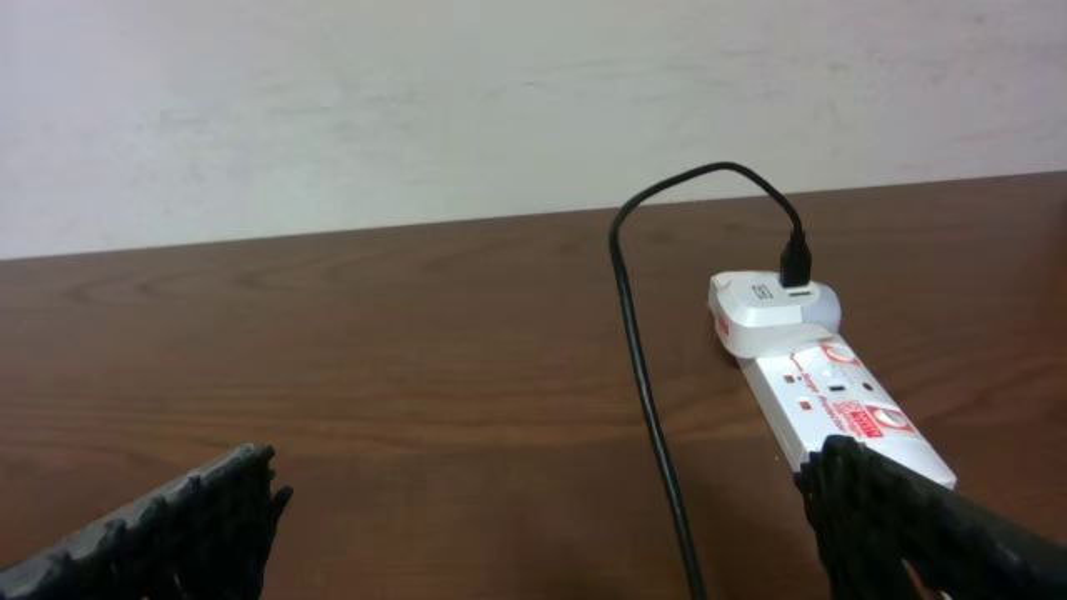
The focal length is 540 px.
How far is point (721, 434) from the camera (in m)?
0.316
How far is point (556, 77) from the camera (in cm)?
55.0
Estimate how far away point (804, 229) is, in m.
0.524
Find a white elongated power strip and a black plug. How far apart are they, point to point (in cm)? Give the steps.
White elongated power strip: pixel (824, 399), depth ≈ 29.1 cm
Black plug: pixel (794, 274), depth ≈ 33.2 cm
Offset across the image ≈ 6.9 cm
Depth offset = 33.2 - 29.1 = 4.1 cm
Distance = sqrt(offset across the image^2 + depth offset^2) = sqrt(6.9^2 + 4.1^2) = 8.0 cm
